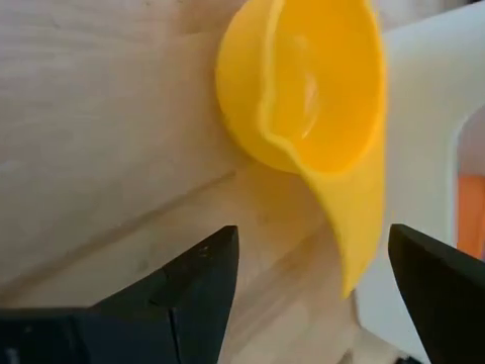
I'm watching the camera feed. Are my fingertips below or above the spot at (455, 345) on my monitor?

above

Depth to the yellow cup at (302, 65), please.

about 123 mm

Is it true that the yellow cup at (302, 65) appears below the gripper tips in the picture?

no

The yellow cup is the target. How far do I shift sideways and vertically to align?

left by 2 mm; up by 56 mm

